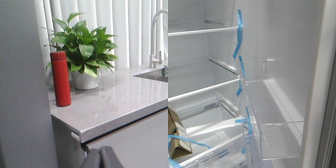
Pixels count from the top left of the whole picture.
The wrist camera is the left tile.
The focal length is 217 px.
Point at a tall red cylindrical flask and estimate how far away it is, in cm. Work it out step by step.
Pixel: (61, 78)
Edges: (57, 51), (64, 106)
Span in the image = √((64 − 57)² + (106 − 51)²) = 55 px
True span ≈ 23.6 cm
Distance from the camera = focal length × true span / span in the image = 217 × 23.6 / 55 = 93.1 cm
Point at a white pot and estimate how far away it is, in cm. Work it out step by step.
Pixel: (85, 82)
Edges: (73, 80), (97, 80)
Span in the image = 97 − 73 = 24 px
True span ≈ 13.7 cm
Distance from the camera = focal length × true span / span in the image = 217 × 13.7 / 24 = 123.9 cm
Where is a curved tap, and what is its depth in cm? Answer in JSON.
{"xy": [153, 40], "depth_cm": 174.2}
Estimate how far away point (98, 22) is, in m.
1.491
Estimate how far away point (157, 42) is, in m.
1.813
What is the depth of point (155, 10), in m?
1.741
